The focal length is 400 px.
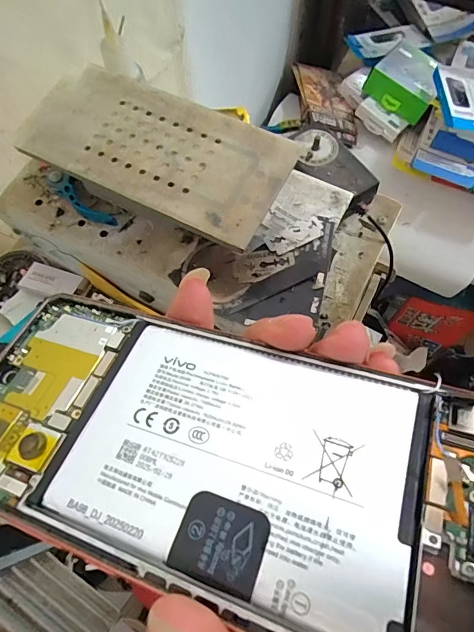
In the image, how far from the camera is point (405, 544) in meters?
0.10

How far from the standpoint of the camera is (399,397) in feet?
0.39

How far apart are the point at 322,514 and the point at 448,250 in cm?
91.2

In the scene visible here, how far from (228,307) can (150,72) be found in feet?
1.42

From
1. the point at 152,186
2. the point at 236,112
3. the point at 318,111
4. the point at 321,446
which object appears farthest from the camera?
the point at 318,111

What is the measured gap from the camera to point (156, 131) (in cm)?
25.3

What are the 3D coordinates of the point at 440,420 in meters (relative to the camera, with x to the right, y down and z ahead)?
(0.057, 0.029, 0.113)

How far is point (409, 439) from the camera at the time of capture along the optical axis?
4.35 inches

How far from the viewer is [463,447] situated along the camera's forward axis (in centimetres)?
10.8

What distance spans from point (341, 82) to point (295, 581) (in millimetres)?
1039

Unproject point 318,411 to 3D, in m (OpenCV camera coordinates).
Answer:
(0.024, 0.028, 0.119)

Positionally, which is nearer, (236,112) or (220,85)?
(236,112)

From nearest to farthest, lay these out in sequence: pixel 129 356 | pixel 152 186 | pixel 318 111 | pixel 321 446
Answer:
pixel 321 446, pixel 129 356, pixel 152 186, pixel 318 111

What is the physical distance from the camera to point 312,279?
0.885 ft

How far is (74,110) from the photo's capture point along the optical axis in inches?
10.32

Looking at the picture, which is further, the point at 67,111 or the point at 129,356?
the point at 67,111

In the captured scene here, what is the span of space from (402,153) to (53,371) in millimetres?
912

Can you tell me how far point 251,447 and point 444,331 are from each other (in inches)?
46.84

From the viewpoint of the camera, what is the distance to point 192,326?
0.14 m

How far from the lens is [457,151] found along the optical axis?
0.79 meters

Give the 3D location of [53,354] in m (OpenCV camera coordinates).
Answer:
(-0.067, 0.014, 0.146)

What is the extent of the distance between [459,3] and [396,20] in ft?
1.19

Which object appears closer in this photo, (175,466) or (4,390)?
(175,466)
